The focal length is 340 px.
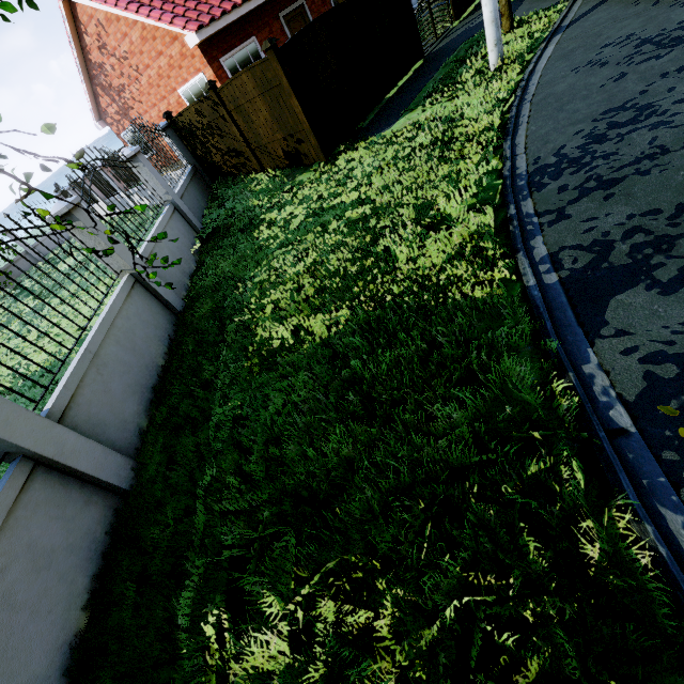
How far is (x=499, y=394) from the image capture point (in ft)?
9.47

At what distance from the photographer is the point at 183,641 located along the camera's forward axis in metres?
2.67

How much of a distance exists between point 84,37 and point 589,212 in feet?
64.0

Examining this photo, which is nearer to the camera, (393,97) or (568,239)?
(568,239)

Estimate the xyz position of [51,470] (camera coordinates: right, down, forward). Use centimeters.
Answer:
(-310, 138, 366)

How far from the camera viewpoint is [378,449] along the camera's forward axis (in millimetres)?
3127

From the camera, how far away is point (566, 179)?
439 centimetres

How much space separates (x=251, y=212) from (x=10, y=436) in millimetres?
7321

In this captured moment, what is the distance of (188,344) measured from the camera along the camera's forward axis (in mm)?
5863

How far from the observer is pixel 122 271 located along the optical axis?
6.17 m

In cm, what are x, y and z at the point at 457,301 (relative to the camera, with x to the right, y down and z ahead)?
(124, -43, 365)

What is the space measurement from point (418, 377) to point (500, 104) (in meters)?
6.53

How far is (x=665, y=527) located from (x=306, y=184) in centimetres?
881

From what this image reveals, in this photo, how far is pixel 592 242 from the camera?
356 centimetres

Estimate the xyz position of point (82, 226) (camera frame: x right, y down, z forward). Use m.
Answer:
(-4.22, -1.89, 5.57)

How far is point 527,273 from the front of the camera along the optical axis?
3637 mm

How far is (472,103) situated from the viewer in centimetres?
709

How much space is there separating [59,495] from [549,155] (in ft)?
24.5

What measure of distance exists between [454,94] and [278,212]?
4.86 metres

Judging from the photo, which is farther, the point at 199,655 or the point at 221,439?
the point at 221,439

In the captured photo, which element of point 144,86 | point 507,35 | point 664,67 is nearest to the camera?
point 664,67

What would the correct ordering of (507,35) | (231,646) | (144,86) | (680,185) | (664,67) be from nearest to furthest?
(231,646) < (680,185) < (664,67) < (507,35) < (144,86)

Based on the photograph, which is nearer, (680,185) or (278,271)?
(680,185)
